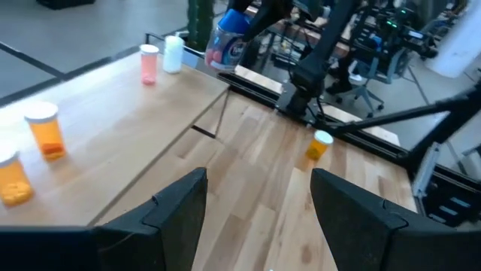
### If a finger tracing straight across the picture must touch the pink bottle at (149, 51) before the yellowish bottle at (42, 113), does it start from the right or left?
Right.

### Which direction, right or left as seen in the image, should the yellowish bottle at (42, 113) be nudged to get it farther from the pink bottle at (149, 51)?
Left.

